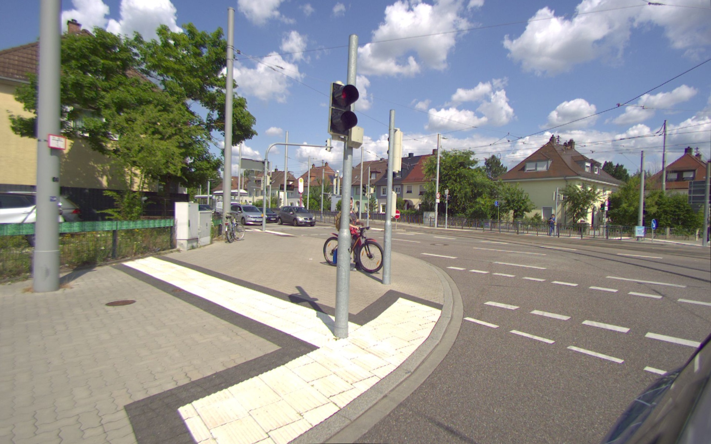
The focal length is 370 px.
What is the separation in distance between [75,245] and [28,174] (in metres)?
12.4

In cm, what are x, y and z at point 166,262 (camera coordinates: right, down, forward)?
(-431, 100, 862)

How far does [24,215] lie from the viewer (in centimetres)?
1066

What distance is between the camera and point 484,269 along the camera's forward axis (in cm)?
970

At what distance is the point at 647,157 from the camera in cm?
3280

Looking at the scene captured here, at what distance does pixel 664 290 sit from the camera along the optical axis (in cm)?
728

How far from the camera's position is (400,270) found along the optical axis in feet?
30.0

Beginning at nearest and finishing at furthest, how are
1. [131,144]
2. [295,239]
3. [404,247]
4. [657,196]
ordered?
[131,144] → [404,247] → [295,239] → [657,196]

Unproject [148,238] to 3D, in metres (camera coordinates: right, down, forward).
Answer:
(-5.72, 0.57, 10.41)

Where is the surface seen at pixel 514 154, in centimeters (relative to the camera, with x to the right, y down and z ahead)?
(1104, -410, 2485)

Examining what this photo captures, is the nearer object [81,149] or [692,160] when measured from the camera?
[81,149]

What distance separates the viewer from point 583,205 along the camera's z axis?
1515 inches

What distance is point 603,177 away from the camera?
42.8m

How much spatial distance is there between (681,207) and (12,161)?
51405 millimetres

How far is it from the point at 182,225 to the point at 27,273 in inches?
189

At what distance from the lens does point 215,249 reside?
37.4 ft

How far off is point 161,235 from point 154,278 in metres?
4.68

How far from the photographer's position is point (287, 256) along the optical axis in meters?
10.6

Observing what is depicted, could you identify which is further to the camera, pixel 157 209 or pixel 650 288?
pixel 157 209

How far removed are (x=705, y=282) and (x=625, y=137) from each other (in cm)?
1265

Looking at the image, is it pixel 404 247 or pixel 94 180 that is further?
pixel 94 180

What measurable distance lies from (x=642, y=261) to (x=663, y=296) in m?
5.82

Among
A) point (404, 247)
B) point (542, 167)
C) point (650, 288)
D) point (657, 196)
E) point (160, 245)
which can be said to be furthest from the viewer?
point (542, 167)
